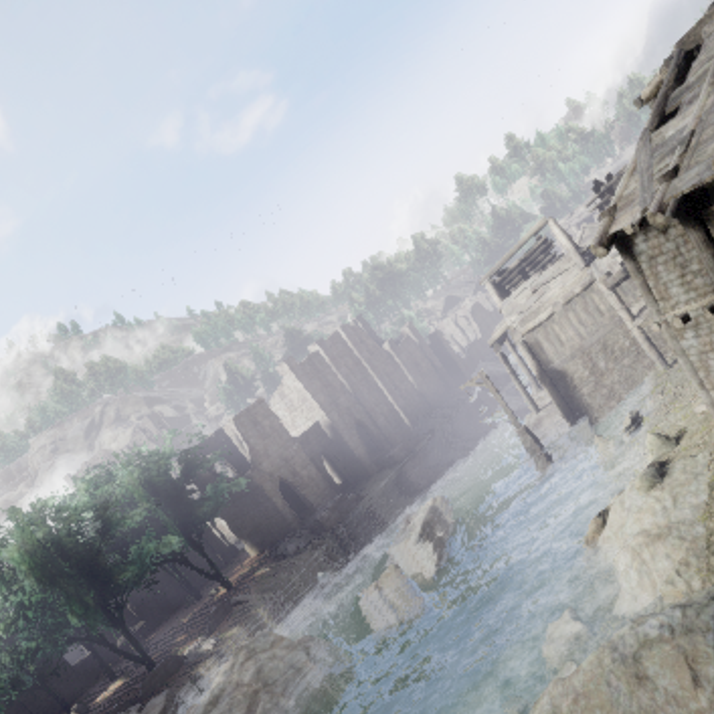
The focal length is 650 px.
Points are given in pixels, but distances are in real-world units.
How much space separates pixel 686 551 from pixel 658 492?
3.26 metres

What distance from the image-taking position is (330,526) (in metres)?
47.5

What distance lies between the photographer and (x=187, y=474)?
4377 centimetres

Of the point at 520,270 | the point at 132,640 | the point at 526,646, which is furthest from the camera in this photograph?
the point at 520,270

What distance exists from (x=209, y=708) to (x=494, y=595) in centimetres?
1085

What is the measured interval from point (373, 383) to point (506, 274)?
1074 inches

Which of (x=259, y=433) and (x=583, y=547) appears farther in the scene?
(x=259, y=433)

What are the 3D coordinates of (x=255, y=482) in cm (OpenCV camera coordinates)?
(-747, 964, 4805)

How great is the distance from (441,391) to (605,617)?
5654cm

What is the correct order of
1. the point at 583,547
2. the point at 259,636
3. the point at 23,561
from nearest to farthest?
the point at 583,547 → the point at 259,636 → the point at 23,561

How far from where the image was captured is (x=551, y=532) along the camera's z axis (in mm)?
22960

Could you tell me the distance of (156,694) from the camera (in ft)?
108

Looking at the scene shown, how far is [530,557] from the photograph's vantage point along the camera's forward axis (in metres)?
22.5

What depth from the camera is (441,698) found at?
1793cm

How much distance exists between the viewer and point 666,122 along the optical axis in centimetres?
1867

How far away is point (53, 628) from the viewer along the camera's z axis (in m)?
34.0

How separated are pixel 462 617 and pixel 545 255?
78.6 ft

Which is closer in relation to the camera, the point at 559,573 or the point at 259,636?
the point at 559,573

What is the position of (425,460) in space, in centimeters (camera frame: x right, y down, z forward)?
(594, 904, 5410)

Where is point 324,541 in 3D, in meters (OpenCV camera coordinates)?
(-2.26, 13.41, 45.30)

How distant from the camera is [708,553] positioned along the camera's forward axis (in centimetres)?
1317

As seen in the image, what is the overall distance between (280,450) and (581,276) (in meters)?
28.0

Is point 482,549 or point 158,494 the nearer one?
point 482,549
